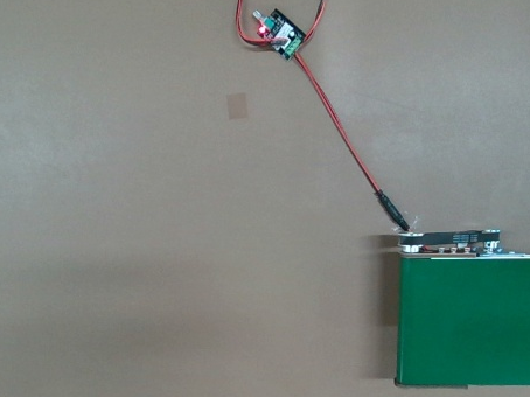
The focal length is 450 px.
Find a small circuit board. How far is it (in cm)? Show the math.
Position in the image: (276, 27)
Edges: (256, 11), (297, 48)
Size in pixels = √((297 - 256)² + (48 - 11)²) = 55 px
Actual size ≈ 6.5 cm
Depth = focal length · actual size / size in pixels = 450 · 6.5 / 55 = 53.2 cm
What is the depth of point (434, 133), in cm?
54.3
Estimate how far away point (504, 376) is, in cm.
50.9
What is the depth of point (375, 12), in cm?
52.5
